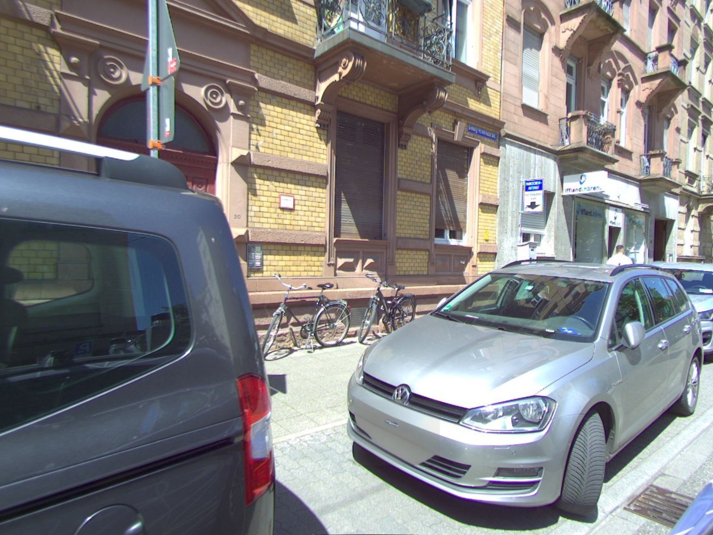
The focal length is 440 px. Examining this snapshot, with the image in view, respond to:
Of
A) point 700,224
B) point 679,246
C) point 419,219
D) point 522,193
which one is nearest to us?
point 419,219

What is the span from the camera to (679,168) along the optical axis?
59.6ft

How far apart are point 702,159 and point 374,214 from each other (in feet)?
70.5

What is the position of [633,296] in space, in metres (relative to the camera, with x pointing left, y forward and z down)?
(-2.24, 3.48, 0.22)

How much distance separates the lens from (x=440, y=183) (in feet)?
30.0

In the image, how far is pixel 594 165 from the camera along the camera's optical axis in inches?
427

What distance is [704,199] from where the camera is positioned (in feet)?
65.4

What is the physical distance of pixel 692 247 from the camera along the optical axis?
1968 centimetres

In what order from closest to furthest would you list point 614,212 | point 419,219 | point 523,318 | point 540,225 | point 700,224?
1. point 523,318
2. point 419,219
3. point 540,225
4. point 614,212
5. point 700,224

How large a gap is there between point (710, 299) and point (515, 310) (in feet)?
14.0

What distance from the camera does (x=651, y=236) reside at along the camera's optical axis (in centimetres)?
1610

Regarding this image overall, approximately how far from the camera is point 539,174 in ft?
36.5

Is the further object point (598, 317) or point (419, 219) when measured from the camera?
point (419, 219)

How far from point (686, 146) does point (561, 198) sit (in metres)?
11.4

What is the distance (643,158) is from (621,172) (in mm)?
3035

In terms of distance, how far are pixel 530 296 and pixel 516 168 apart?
6108 millimetres

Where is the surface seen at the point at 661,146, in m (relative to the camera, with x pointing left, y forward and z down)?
(-10.36, 14.56, -3.94)

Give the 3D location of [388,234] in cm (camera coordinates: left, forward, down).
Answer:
(-62, 801, -57)

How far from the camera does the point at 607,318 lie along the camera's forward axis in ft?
14.3

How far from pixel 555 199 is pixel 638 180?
19.3ft

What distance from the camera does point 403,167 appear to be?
823cm

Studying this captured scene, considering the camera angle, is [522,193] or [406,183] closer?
[406,183]

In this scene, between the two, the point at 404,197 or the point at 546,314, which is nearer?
the point at 546,314
